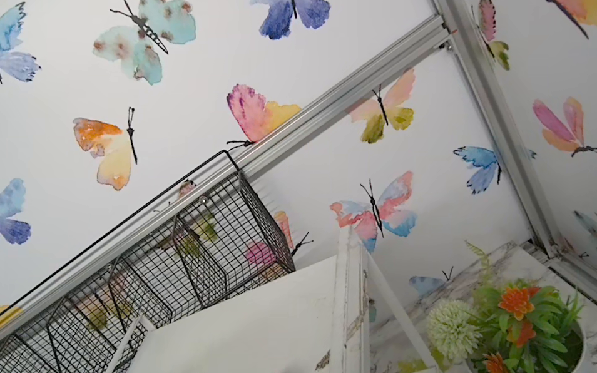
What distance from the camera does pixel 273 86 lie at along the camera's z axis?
0.611 metres

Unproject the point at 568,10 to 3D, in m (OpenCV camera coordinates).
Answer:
(0.263, -0.161, 0.433)

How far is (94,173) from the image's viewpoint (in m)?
0.619

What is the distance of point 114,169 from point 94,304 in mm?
216

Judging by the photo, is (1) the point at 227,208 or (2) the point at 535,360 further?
(1) the point at 227,208

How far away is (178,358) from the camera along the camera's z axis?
0.423 meters

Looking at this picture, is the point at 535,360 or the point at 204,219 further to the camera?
the point at 204,219

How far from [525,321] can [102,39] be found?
608 millimetres

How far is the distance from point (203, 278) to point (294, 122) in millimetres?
284

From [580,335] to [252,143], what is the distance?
0.452m

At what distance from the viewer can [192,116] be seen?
2.001 ft

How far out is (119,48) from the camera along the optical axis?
56.8cm

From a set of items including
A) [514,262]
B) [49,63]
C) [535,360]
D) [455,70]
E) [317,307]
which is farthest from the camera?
[514,262]

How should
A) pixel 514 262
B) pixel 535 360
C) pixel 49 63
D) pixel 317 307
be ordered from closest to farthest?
pixel 317 307, pixel 535 360, pixel 49 63, pixel 514 262

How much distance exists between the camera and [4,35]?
0.542 m

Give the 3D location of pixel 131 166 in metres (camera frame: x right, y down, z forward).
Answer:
(-0.256, -0.029, 0.623)

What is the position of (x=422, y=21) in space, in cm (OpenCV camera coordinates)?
(17.3, -21.7, 60.9)

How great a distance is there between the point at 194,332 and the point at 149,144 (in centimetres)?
29.1

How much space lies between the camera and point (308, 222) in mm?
694

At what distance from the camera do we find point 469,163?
0.696 metres

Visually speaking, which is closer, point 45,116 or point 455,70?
point 45,116

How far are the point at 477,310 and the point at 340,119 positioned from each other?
0.304 metres

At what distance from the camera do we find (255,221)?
2.180 ft
